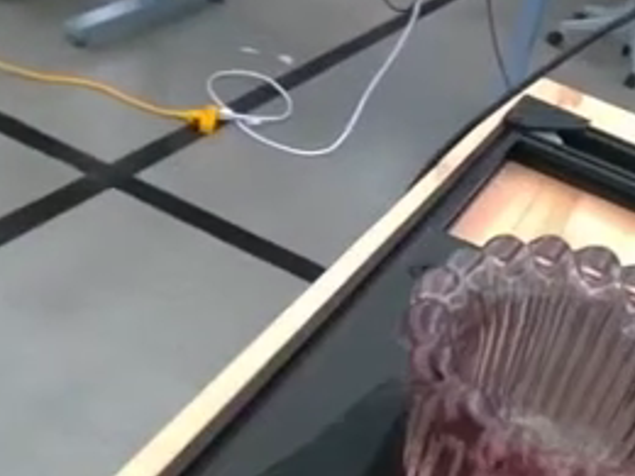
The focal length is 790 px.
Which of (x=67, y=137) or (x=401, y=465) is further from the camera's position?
(x=67, y=137)

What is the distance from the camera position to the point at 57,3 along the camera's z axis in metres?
2.762

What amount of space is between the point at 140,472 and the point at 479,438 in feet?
0.856

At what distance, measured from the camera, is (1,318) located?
1.605 meters

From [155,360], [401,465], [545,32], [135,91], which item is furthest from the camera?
[545,32]

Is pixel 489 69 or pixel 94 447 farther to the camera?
pixel 489 69

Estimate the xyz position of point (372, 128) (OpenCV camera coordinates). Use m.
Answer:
(0.178, -0.334, 2.453)

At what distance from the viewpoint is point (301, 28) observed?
9.768ft

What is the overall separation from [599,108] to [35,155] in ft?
5.333

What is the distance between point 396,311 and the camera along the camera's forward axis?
418 mm

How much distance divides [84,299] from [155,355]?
0.209m

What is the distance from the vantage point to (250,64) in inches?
105.14

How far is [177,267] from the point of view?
1.794 metres

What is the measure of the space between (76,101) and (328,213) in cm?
76.9

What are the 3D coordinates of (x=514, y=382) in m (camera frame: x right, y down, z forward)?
(0.027, 0.020, 0.107)

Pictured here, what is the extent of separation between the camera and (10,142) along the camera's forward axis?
208.1 centimetres

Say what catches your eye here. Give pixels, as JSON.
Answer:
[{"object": "pink glass holder", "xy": [575, 445]}]

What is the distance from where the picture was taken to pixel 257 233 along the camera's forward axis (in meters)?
1.933
